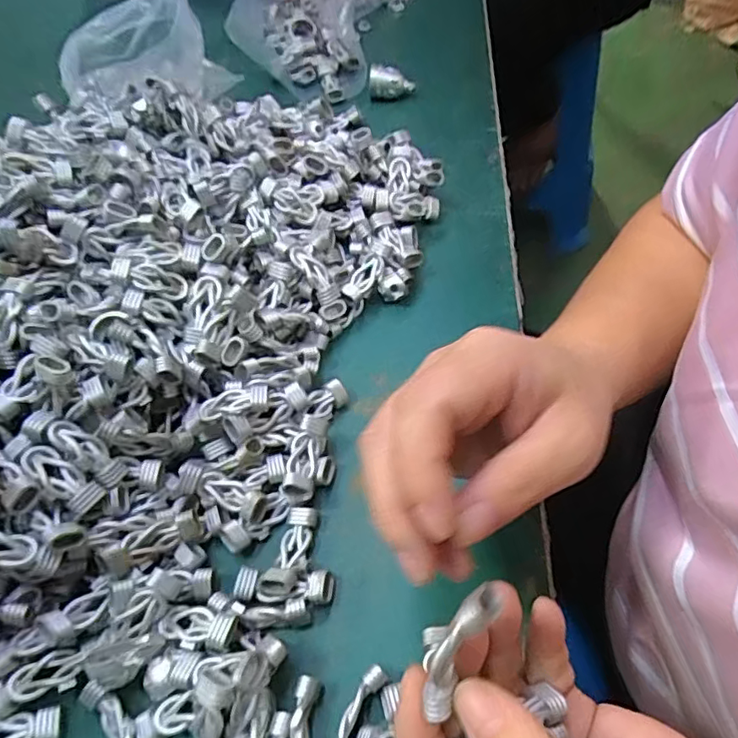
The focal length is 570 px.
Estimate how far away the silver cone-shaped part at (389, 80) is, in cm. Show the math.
Opposite edges: (368, 85), (415, 85)
Actual span ≈ 3.8 cm
Apparent span = 415 − 368 = 47 px
Distance = focal length × actual span ÷ apparent span = 570 × 3.8 ÷ 47 = 46.1 cm
